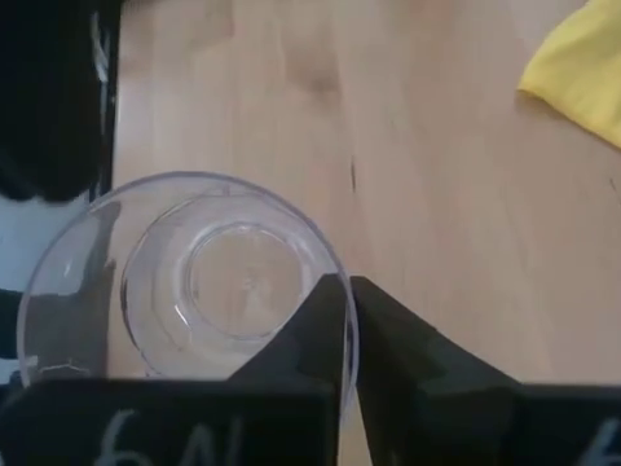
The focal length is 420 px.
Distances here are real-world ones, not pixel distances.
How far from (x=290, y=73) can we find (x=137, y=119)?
0.533 feet

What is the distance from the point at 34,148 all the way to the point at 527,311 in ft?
0.912

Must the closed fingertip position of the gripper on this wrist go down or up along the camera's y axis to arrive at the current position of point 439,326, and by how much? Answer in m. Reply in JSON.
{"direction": "down", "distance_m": 0.043}

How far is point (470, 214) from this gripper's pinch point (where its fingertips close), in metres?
0.215

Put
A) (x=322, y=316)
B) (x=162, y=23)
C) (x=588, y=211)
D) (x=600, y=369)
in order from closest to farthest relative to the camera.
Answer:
(x=322, y=316) → (x=600, y=369) → (x=588, y=211) → (x=162, y=23)

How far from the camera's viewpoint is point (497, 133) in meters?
0.306

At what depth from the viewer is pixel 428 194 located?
1.011 feet

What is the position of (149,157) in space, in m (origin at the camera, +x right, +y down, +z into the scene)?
(-0.153, -0.072, 0.400)

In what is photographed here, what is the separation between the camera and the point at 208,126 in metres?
0.389

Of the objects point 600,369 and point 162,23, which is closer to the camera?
point 600,369

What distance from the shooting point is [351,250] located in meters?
0.313

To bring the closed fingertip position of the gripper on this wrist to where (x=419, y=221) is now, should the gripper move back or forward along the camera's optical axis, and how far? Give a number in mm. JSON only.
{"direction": "forward", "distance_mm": 195}

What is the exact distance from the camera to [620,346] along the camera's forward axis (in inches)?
9.71

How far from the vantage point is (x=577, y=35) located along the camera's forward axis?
28.1cm

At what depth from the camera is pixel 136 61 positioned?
44.6cm

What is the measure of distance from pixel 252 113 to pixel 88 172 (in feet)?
1.057

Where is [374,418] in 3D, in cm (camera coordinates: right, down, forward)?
(1.3, 3.6, 8.3)

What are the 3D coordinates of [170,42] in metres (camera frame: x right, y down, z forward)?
(-0.147, -0.199, 0.439)

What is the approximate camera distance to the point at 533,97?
30.5 centimetres

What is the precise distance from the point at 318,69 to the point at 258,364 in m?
0.347

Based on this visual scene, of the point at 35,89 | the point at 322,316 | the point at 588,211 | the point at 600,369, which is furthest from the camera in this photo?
the point at 588,211

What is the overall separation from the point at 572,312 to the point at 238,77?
0.330 meters

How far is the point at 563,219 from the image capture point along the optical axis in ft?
0.906

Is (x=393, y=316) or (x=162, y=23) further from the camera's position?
(x=162, y=23)

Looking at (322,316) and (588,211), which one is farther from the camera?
(588,211)

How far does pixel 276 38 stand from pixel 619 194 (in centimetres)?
30.6

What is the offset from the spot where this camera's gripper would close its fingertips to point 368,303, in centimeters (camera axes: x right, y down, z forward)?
(0.3, -0.4, -1.7)
